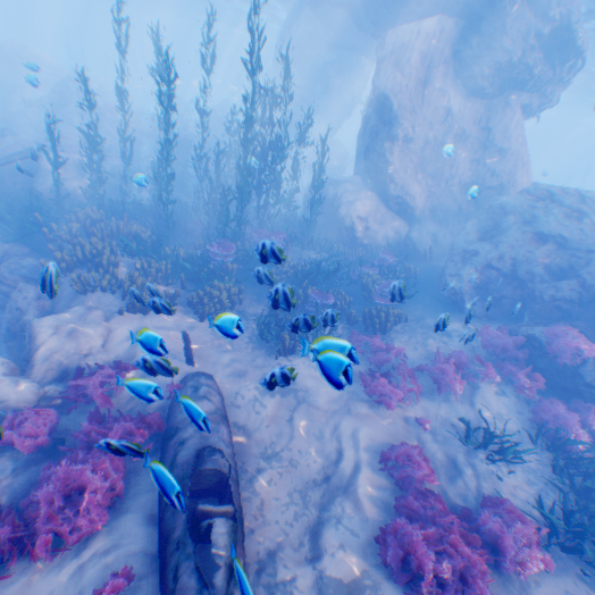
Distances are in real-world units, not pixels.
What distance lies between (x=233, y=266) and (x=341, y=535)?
29.8 ft

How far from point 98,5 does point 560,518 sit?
3484 inches

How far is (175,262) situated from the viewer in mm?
12325

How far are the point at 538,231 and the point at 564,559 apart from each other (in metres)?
11.9

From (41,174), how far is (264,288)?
482 inches

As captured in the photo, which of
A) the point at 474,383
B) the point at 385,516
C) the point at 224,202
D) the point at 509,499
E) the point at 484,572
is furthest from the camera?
the point at 224,202

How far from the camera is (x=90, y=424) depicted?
22.6 ft

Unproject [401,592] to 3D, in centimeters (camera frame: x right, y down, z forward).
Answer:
(160, 455, 528)

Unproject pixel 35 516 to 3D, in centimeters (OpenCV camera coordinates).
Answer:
(-395, 332, 532)

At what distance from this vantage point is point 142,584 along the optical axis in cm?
481

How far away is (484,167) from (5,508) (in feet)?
69.3

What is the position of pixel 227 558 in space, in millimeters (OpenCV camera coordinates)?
(-912, 3419, 4541)

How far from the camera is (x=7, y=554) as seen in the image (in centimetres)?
484

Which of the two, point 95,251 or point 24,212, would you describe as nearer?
point 95,251

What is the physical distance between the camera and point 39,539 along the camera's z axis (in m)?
5.08

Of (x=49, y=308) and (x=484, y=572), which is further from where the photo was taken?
(x=49, y=308)

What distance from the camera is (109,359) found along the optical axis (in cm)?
898

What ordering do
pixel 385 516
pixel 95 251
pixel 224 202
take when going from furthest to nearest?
1. pixel 224 202
2. pixel 95 251
3. pixel 385 516

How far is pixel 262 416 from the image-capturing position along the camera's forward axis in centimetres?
850

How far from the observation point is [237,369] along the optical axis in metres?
9.84

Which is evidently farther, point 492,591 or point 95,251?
point 95,251

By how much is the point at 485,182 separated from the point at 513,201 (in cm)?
282

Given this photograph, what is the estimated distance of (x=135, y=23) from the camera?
8217 centimetres
